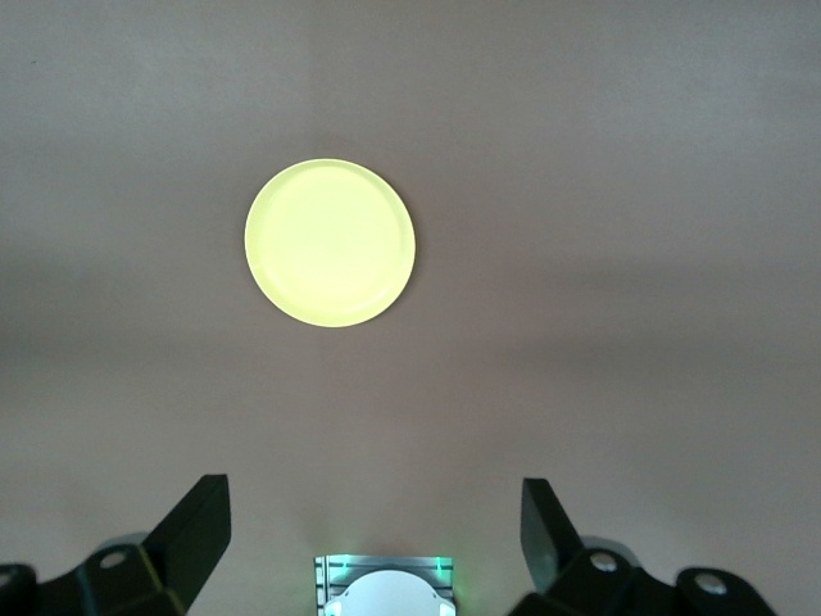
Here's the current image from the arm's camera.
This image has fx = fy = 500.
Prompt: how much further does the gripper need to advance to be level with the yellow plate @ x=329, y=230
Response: 15.7 inches forward.

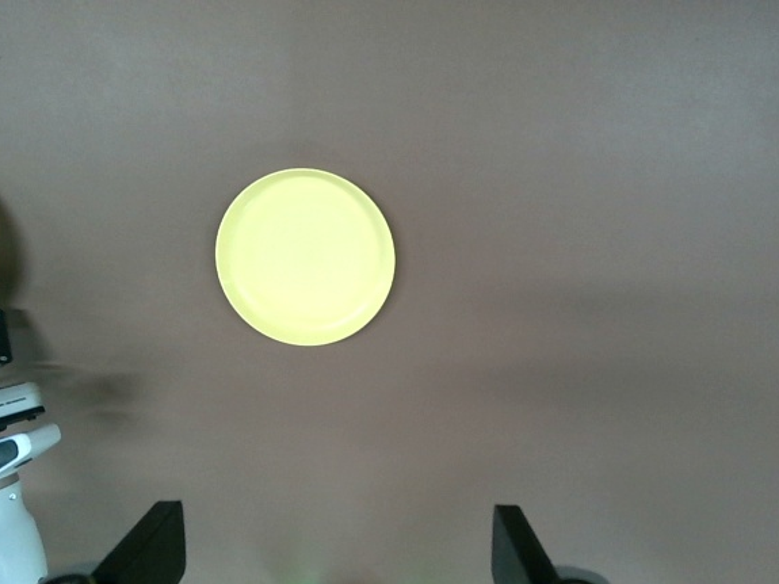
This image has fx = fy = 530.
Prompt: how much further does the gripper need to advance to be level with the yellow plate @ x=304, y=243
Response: 15.7 inches forward.

